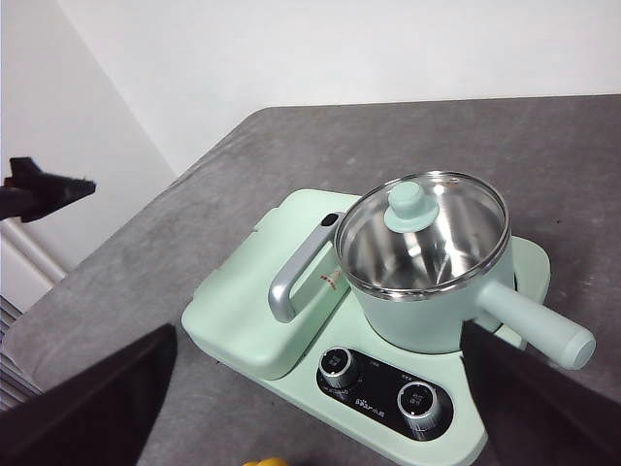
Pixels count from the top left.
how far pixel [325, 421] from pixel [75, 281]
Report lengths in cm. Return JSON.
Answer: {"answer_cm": 64.5}
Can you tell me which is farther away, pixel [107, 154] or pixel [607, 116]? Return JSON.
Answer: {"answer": "pixel [107, 154]"}
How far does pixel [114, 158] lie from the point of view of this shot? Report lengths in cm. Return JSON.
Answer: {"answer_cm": 152.6}
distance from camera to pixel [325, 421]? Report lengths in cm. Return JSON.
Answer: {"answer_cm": 40.7}
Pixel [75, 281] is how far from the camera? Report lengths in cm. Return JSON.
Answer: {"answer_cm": 84.0}
